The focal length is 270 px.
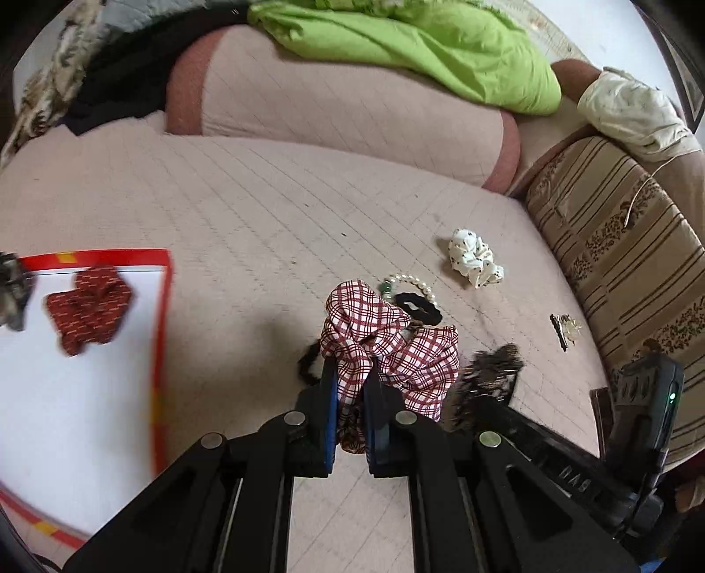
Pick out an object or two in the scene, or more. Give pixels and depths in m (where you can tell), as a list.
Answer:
- dark red scrunchie (88,308)
- red-and-white plaid scrunchie (388,334): 0.116 m
- green blanket (419,44)
- red-rimmed white tray (161,331): 0.178 m
- long pink bolster (344,110): 0.406 m
- striped brown cushion (617,264)

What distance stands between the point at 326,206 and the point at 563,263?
0.550 m

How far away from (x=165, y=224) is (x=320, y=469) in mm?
303

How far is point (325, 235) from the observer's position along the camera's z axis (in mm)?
309

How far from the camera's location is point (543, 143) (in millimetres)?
483

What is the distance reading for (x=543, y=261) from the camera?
462 mm

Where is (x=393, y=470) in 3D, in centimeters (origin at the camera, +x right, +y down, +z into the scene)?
(1.2, 5.1, 6.6)

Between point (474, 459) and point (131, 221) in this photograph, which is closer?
point (474, 459)

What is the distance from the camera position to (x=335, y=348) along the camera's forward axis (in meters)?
0.117

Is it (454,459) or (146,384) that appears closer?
(454,459)

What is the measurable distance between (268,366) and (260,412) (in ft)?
0.131

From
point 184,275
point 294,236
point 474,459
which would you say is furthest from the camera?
point 294,236

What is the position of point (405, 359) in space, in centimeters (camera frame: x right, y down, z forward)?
(2.4, 2.9, 11.7)

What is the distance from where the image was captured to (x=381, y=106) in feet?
1.341

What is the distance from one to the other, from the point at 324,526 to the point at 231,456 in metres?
0.155

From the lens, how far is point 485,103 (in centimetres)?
43.2

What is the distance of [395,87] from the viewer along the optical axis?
391 mm

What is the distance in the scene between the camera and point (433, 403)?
0.395ft
